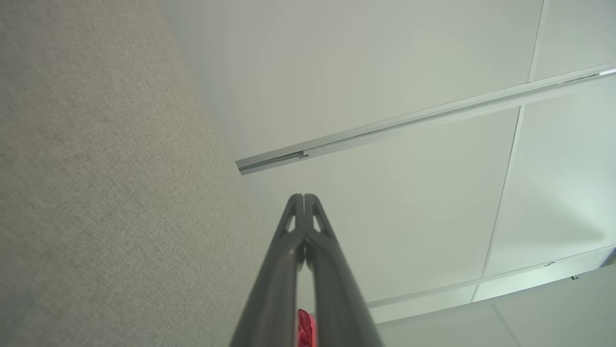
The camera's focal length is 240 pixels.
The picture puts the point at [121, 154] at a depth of 18.9cm.
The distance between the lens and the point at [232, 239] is 34.3cm.
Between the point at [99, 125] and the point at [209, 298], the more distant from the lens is the point at [209, 298].
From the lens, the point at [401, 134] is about 79.2cm away.
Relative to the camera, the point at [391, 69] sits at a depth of 69.7cm.
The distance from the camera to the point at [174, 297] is 21.0cm.
